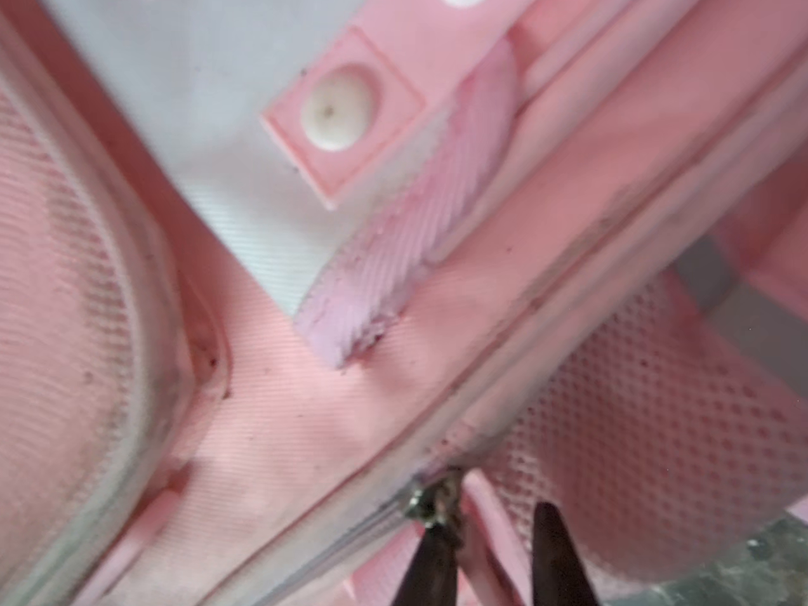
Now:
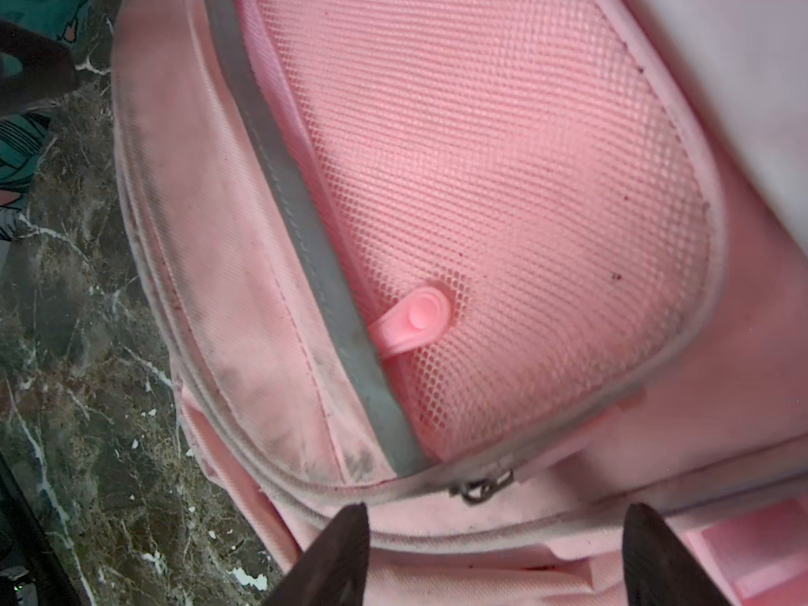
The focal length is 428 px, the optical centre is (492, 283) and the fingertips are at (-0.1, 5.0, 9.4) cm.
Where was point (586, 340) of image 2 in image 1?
[55, 466]
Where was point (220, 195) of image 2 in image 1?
out of view
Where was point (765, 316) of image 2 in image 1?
[276, 357]
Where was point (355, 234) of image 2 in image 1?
out of view
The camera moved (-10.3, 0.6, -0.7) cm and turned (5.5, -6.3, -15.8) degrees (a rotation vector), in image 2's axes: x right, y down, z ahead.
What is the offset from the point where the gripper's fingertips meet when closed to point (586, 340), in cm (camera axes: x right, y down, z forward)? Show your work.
Match in image 1: (55, 466)
Lens distortion: small
With the camera's turn undone = (55, 466) rotated by (-5.5, 6.3, 15.8) degrees = (96, 381)
Disparity in x = 96 − 586 = -490 px
Pixels from centre = 96 − 492 = -396 px
Depth = (focal length × move right − pixels from centre × move ahead) / disparity = (428 × (-10.3) − (-396) × (-0.7)) / (-490) = (-4408.4 − 277.2) / (-490) = -4685.6 / (-490) = 9.6 cm
Right of the camera = (x − centre x) × depth / focal length = (586 − 492) × 9.6 / 428 = 2.1 cm
Down from the camera = (y − centre y) × depth / focal length = (340 − 283) × 9.6 / 428 = 1.3 cm
From the fingertips = (right, down, depth) − fingertips = (2.1, 1.3, 9.6) − (-0.1, 5.0, 9.4) = (2.2, -3.7, 0.2) cm
Between the fingers? no
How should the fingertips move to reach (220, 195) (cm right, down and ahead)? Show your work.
Match in image 1: out of view, so can't triangulate
Depth ≈ 14.8 cm
Right of the camera = (x − centre x) × depth / focal length = (220 − 492) × 14.8 / 428 = -9.4 cm
Down from the camera = (y − centre y) × depth / focal length = (195 − 283) × 14.8 / 428 = -3.0 cm
From the fingertips = (right, down, depth) − fingertips = (-9.4, -3.0, 14.8) − (-0.1, 5.0, 9.4) = (-9.3, -8.0, 5.4) cm
Between the fingers? no
